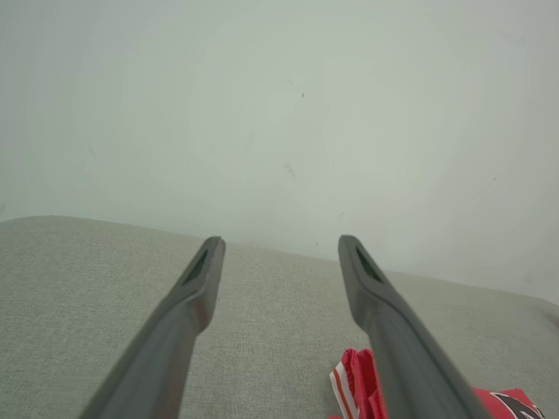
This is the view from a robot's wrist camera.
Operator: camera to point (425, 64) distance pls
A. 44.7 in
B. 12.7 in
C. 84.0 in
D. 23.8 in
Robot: D. 23.8 in
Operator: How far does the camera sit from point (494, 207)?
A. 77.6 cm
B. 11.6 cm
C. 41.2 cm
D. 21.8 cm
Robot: A. 77.6 cm
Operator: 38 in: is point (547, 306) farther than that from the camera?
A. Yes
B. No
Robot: B. No
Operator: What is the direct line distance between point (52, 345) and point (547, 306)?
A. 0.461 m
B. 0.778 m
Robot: B. 0.778 m
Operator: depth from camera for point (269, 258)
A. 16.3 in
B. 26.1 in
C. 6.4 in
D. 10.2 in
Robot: A. 16.3 in
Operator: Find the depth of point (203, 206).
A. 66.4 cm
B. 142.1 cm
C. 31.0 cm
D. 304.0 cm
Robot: A. 66.4 cm
